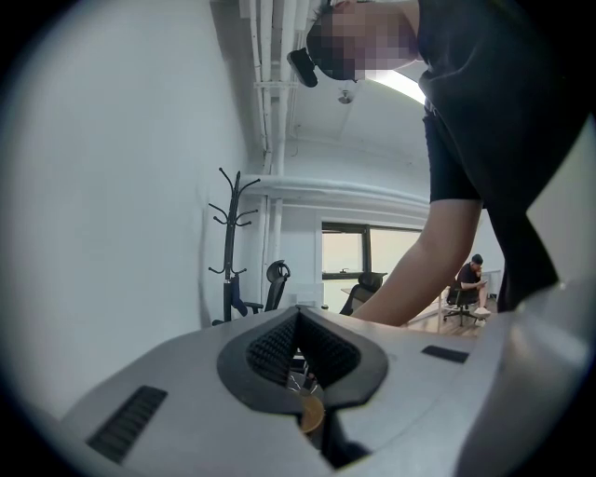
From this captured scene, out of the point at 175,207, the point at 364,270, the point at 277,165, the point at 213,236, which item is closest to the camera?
the point at 175,207

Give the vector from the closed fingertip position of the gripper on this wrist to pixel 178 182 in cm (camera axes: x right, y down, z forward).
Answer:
(-68.1, -37.5, 51.1)

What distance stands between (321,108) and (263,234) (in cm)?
212.3

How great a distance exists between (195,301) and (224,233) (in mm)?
709

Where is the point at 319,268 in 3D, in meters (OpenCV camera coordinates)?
(0.324, 0.436, 2.017)

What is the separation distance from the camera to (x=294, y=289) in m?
1.890

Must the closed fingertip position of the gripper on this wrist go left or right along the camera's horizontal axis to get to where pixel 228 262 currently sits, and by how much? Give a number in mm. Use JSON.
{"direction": "left", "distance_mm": 467}

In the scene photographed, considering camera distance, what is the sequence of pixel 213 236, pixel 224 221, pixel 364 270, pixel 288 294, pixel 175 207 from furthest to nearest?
1. pixel 364 270
2. pixel 288 294
3. pixel 224 221
4. pixel 213 236
5. pixel 175 207

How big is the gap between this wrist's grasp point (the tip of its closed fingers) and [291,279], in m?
1.896

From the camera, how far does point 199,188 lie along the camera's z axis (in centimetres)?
84.5

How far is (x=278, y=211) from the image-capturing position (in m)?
1.880

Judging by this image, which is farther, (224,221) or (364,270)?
(364,270)

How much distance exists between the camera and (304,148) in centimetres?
208.7

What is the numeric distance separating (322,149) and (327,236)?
1496 millimetres

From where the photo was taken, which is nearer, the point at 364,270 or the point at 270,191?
the point at 270,191

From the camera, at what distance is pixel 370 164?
7.126 ft

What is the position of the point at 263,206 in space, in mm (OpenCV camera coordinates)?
(-467, -442, 1842)

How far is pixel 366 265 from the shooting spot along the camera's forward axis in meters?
2.390

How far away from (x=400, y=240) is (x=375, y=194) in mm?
1506

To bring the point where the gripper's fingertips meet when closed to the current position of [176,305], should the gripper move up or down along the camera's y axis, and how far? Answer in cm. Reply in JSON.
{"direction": "down", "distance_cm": 33.0}

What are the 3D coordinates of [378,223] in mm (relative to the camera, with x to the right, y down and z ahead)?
(1457, -287, 2327)

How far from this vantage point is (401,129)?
5.791 ft

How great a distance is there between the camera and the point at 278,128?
5.113ft

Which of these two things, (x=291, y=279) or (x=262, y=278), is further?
(x=291, y=279)

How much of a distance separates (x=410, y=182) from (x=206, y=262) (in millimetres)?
3424

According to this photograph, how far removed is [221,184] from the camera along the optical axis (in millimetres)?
1151

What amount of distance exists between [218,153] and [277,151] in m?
0.940
